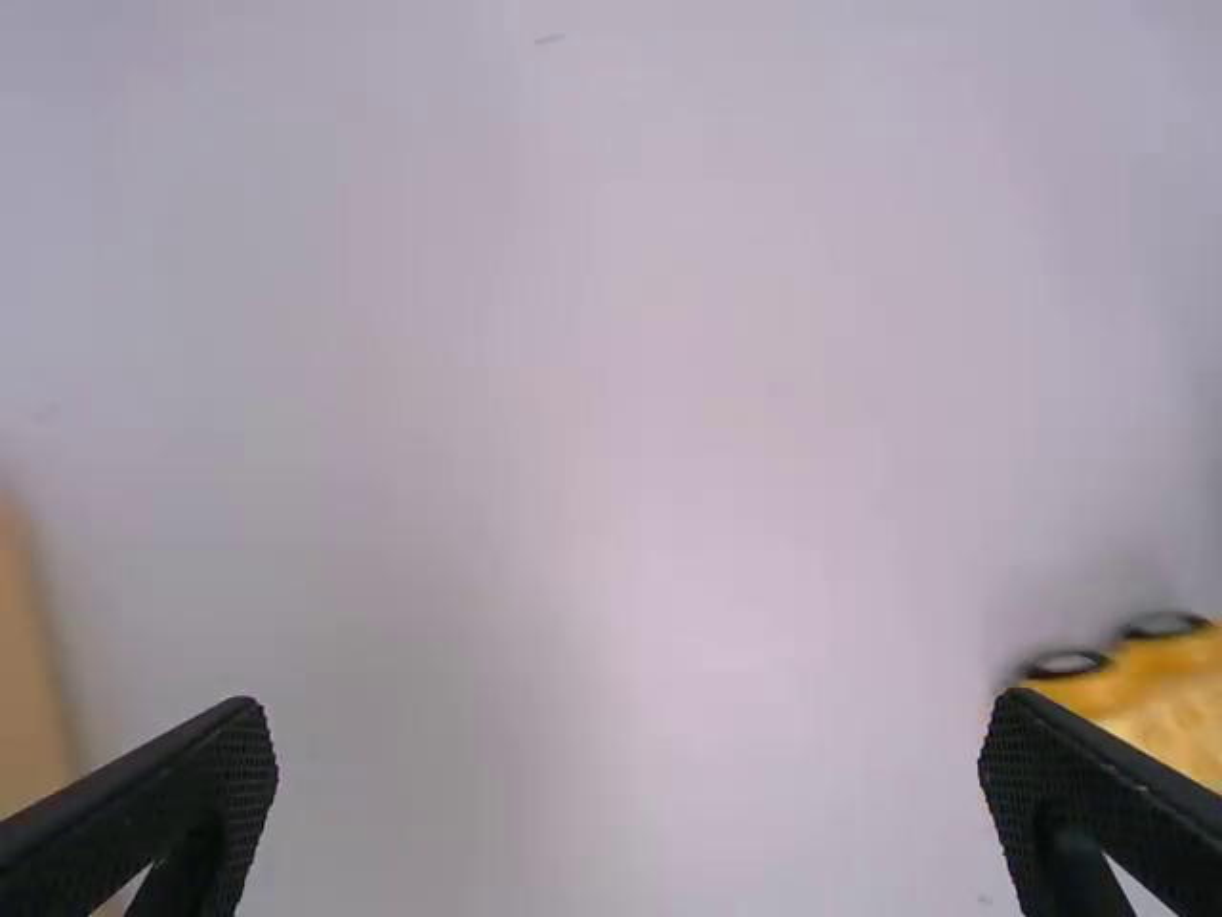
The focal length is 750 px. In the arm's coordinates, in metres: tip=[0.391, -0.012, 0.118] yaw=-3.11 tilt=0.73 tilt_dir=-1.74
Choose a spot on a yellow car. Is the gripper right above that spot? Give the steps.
Yellow car: pixel (1159, 702)
Where the gripper would land: (544, 692)
Offset right in the picture ≈ 0.205 m
Offset up in the picture ≈ -0.004 m
Picture right, in the arm's axes = (cos(yaw), sin(yaw)) = (cos(-3.11), sin(-3.11)) = (-1.000, -0.032)
Picture up, in the arm's axes = (-sin(yaw), cos(yaw)) = (0.032, -1.000)
Move = offset right × picture right + offset up × picture up = 0.205 × (-1.000, -0.032) + (-0.004) × (0.032, -1.000) = (-0.205, -0.003) m
Goal = tip + move = (0.391, -0.012) + (-0.205, -0.003) = (0.186, -0.015) m
Length of the move = √((-0.205)² + (-0.003)²) = 0.205 m
Lined up (within 0.02 m)? 0.205 ≥ 0.02, so no
